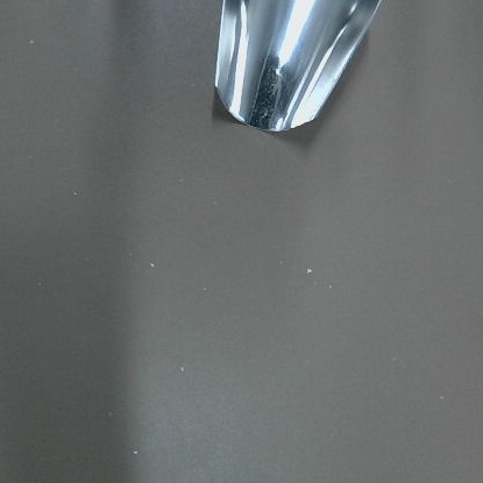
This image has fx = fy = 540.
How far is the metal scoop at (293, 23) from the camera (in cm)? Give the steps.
Actual size ≈ 9.2 cm
Opposite edges: (222, 14), (366, 33)
Size in pixels = √((366 − 222)² + (33 − 14)²) = 145 px
Depth = focal length × actual size ÷ size in pixels = 540 × 9.2 ÷ 145 = 34.3 cm
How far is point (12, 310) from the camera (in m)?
0.35
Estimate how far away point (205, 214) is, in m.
0.36
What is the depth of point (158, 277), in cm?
35.3
